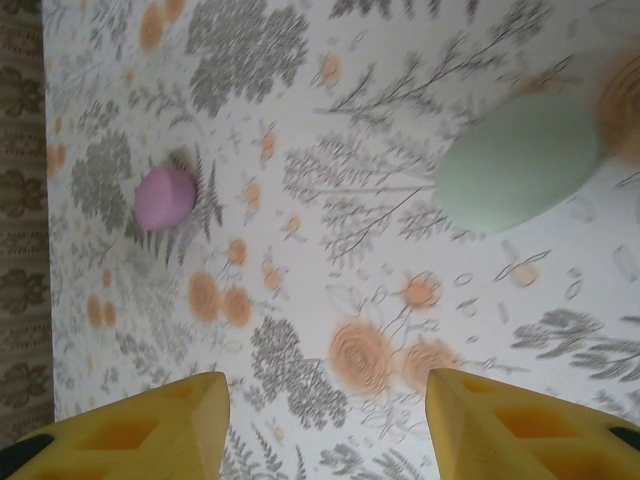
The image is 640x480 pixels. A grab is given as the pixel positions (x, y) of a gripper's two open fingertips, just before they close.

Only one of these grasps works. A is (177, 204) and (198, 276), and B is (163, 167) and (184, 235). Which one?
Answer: B

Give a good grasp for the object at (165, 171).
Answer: [[167, 163], [188, 230]]

